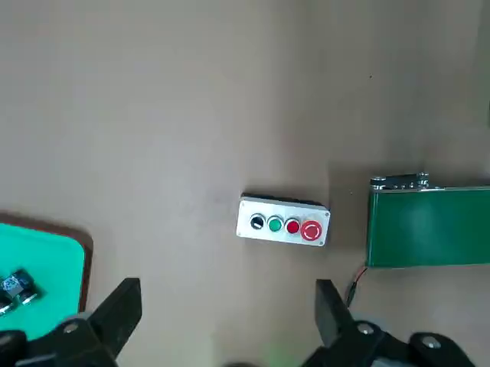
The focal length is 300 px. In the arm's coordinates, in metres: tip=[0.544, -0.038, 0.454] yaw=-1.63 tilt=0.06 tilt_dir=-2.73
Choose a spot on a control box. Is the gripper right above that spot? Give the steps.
Control box: at (283, 222)
Going straight down, the gripper lands at: (239, 172)
Offset right in the picture ≈ 0.081 m
Offset up in the picture ≈ -0.085 m
Picture right, in the arm's axes = (cos(yaw), sin(yaw)) = (cos(-1.63), sin(-1.63)) = (-0.059, -0.998)
Picture up, in the arm's axes = (-sin(yaw), cos(yaw)) = (0.998, -0.059)
Move = offset right × picture right + offset up × picture up = 0.081 × (-0.059, -0.998) + (-0.085) × (0.998, -0.059) = (-0.090, -0.076) m
Target = tip + move = (0.544, -0.038) + (-0.090, -0.076) = (0.454, -0.114) m
Distance to move = √((-0.090)² + (-0.076)²) = 0.118 m
Lined up (within 0.02 m)? 0.118 ≥ 0.02, so no
